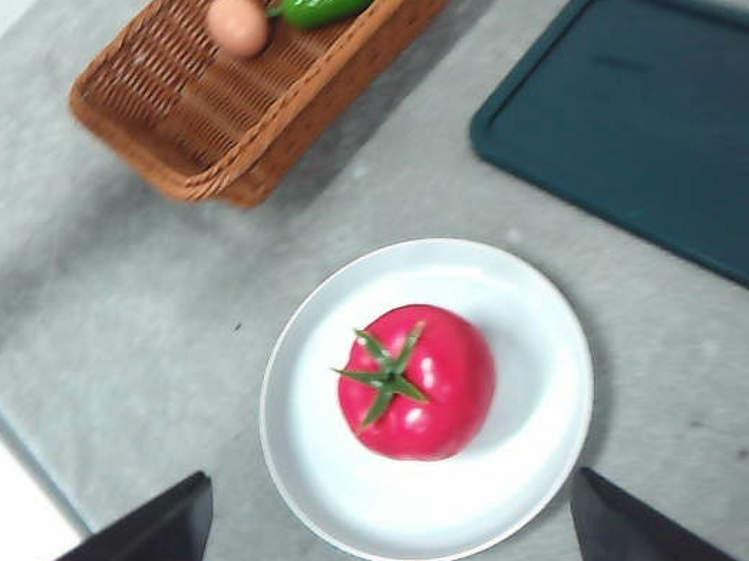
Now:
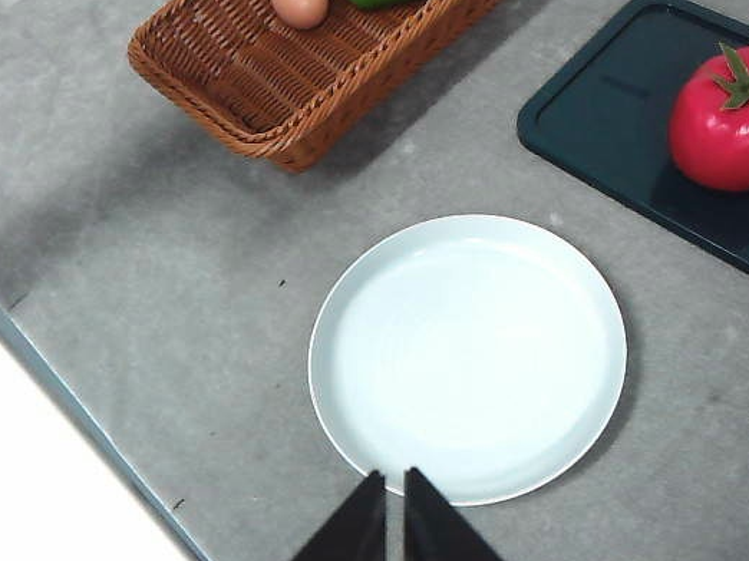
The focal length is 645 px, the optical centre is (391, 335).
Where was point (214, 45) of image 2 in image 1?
[160, 83]
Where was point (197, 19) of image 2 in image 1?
[138, 59]
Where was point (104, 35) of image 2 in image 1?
[59, 83]
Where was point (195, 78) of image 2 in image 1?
[143, 119]
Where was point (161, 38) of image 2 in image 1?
[102, 83]
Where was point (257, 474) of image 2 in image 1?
[218, 536]
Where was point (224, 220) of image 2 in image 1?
[179, 265]
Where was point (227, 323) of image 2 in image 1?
[185, 374]
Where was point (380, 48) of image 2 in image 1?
[314, 71]
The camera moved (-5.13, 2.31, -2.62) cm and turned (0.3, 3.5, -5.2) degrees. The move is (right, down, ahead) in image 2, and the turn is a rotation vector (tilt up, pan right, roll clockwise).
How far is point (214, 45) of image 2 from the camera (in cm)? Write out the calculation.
Same point in image 1: (160, 83)
Lens distortion: small
With the camera's turn undone = (160, 83) rotated by (-0.3, -3.5, 5.2) degrees = (140, 59)
Shift in x = 140 - 214 = -74 px
Pixels from centre = 140 - 391 = -251 px
Depth = (focal length × move right - pixels from centre × move ahead) / shift = (645 × (-5.13) - (-251) × (-2.62)) / (-74) = (-3308.85 - 657.62) / (-74) = -3966.47 / (-74) = 53.6 cm
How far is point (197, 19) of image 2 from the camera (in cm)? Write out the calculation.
Same point in image 1: (138, 59)
Lens distortion: small
With the camera's turn undone = (138, 59) rotated by (-0.3, -3.5, 5.2) degrees = (119, 32)
Shift in x = 119 - 197 = -78 px
Pixels from centre = 119 - 391 = -272 px
Depth = (focal length × move right - pixels from centre × move ahead) / shift = (645 × (-5.13) - (-272) × (-2.62)) / (-78) = (-3308.85 - 712.64) / (-78) = -4021.49 / (-78) = 51.6 cm
